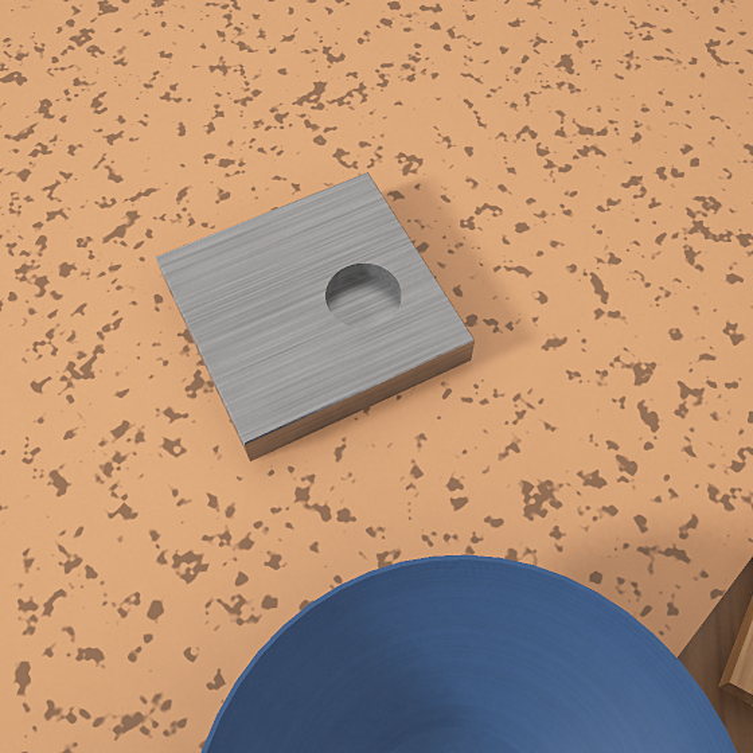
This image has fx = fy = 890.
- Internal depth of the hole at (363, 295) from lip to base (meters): 0.008
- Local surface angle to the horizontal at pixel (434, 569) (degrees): 65
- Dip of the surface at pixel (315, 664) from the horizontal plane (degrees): 50
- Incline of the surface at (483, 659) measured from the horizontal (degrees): 44
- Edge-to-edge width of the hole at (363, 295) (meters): 0.025
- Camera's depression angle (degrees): 63
